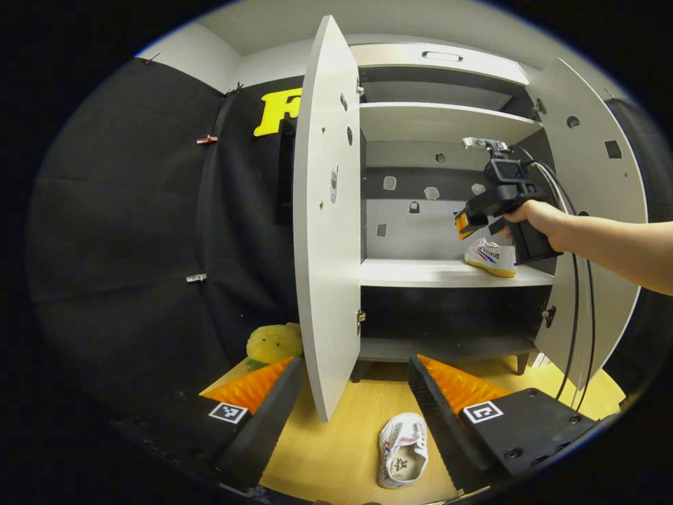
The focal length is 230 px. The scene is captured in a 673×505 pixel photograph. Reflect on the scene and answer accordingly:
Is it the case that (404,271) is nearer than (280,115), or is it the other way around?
(404,271)

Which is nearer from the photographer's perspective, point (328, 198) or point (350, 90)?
point (328, 198)

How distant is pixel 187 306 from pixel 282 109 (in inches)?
41.86

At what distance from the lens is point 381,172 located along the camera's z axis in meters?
0.68

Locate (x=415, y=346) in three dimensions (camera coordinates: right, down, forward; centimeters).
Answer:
(18.6, 25.9, 47.1)

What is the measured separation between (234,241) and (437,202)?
32.63 inches

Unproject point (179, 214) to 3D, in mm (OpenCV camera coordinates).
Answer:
(-662, -180, 756)

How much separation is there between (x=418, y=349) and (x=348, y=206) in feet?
1.31

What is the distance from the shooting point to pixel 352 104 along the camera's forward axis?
0.34 meters

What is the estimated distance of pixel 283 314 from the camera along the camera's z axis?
36.26 inches

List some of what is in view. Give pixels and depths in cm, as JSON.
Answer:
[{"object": "yellow plush toy", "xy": [273, 343], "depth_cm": 58.3}, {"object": "white shoe cabinet", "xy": [439, 273], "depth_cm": 46.8}]

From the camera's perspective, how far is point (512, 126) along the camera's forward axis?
358 millimetres

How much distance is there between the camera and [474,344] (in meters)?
0.44

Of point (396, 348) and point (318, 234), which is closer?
point (318, 234)

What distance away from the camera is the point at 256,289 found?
92.9 cm

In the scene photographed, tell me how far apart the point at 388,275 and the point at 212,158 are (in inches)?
38.69

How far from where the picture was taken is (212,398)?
7.9cm

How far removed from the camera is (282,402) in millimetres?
98
